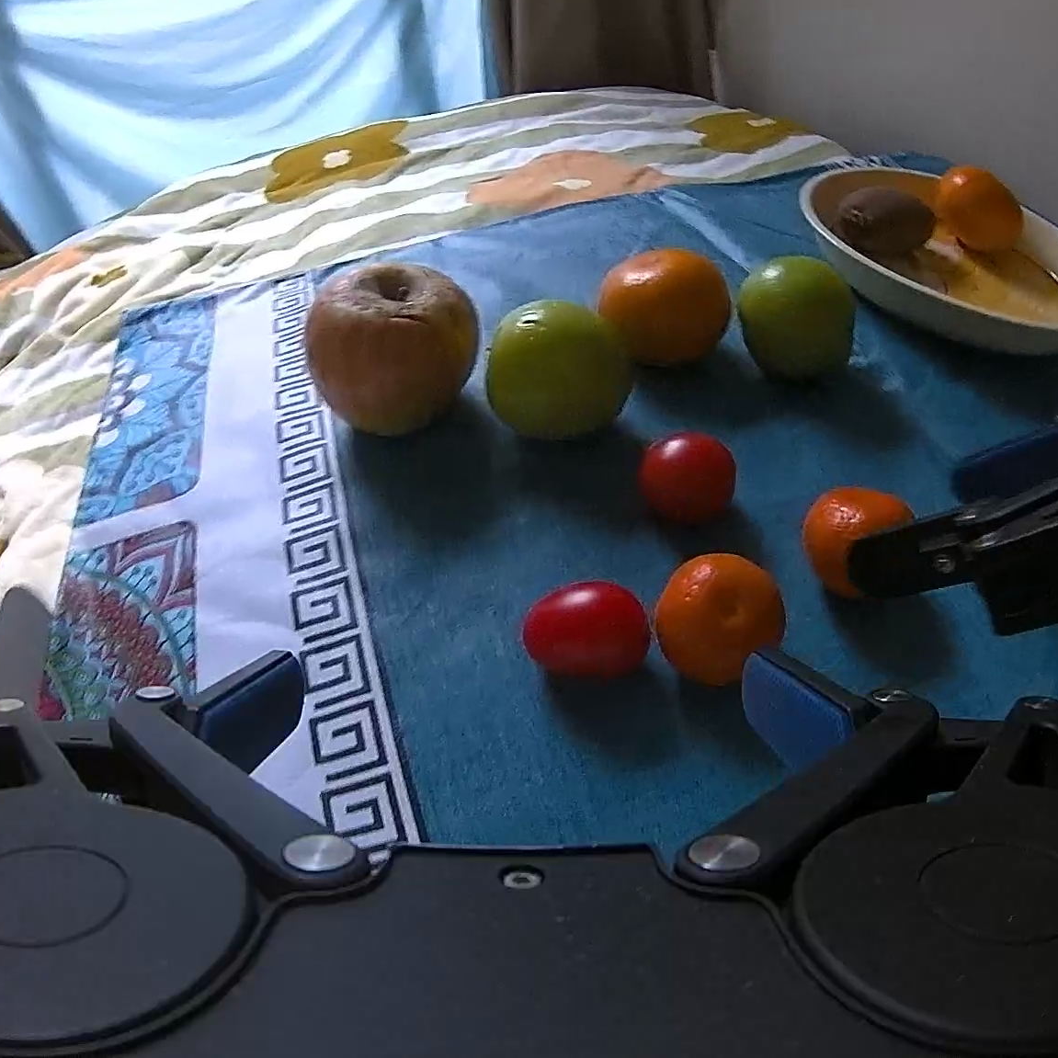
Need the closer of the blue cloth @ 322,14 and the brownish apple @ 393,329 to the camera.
brownish apple

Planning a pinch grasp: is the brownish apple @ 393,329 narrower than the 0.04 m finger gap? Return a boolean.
false

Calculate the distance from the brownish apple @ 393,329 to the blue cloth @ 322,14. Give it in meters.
1.502

